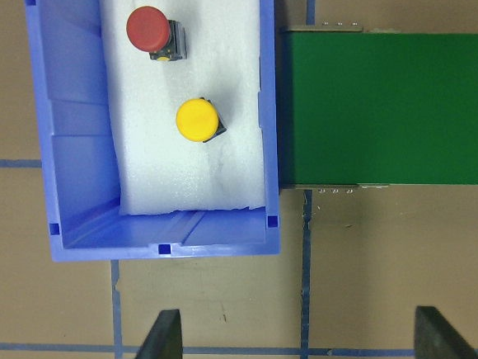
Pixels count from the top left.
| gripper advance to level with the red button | 19.5cm |
